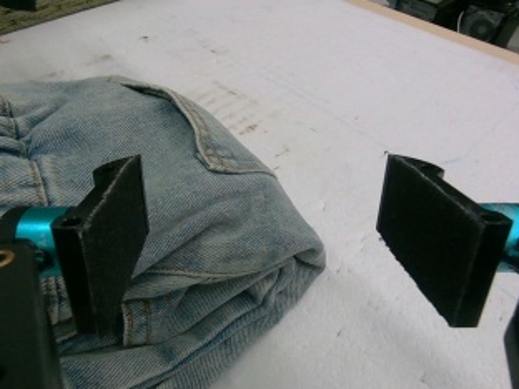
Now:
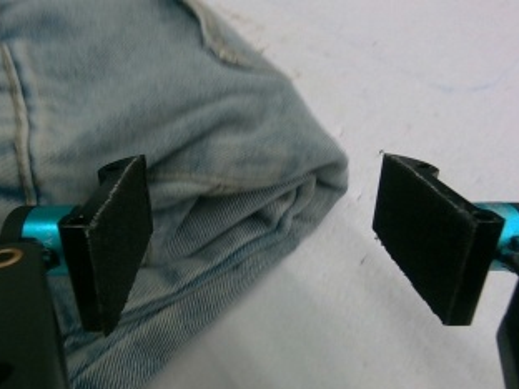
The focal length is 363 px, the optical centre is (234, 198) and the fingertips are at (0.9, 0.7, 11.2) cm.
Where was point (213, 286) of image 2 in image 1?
[205, 361]
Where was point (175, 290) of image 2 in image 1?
[171, 367]
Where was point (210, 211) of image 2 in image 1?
[202, 294]
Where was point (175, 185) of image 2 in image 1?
[172, 278]
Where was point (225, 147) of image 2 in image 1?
[213, 246]
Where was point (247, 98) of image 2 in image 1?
[233, 201]
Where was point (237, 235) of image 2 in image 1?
[226, 312]
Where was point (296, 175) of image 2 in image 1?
[277, 262]
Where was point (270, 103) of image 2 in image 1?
[253, 203]
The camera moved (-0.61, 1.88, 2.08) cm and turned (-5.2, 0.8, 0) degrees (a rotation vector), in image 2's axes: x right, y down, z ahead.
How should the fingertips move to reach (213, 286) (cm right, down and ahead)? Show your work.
Same point in image 1: (205, 361)
Lens distortion: small
Corrected for the turn = (205, 361) rotated by (5.2, -0.8, 0) degrees = (201, 323)
Parallax in y = 323 − 286 = 37 px
Pixels from centre = 323 − 198 = 125 px
Depth = (focal length × move down − pixels from centre × move ahead) ÷ parallax = (363 × 1.88 − 125 × 2.08) ÷ 37 = (682.44 − 260) ÷ 37 = 422.44 ÷ 37 = 11.4 cm
Right of the camera = (x − centre x) × depth ÷ focal length = (213 − 234) × 11.4 ÷ 363 = -0.7 cm
Down from the camera = (y − centre y) × depth ÷ focal length = (286 − 198) × 11.4 ÷ 363 = 2.8 cm
Offset = (right, down, depth) − fingertips = (-0.7, 2.8, 11.4) − (0.9, 0.7, 11.2) = (-1.6, 2.1, 0.2) cm
Between the fingers? no
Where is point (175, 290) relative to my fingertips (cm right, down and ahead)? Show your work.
Same point in image 1: (171, 367)
Lens distortion: small
Corrected for the turn = (171, 367) rotated by (5.2, -0.8, 0) degrees = (168, 329)
Parallax in y = 329 − 290 = 39 px
Pixels from centre = 329 − 198 = 131 px
Depth = (focal length × move down − pixels from centre × move ahead) ÷ parallax = (363 × 1.88 − 131 × 2.08) ÷ 39 = (682.44 − 272.48) ÷ 39 = 409.96 ÷ 39 = 10.5 cm
Right of the camera = (x − centre x) × depth ÷ focal length = (175 − 234) × 10.5 ÷ 363 = -1.7 cm
Down from the camera = (y − centre y) × depth ÷ focal length = (290 − 198) × 10.5 ÷ 363 = 2.7 cm
Offset = (right, down, depth) − fingertips = (-1.7, 2.7, 10.5) − (0.9, 0.7, 11.2) = (-2.6, 2.0, -0.7) cm
Between the fingers? maybe
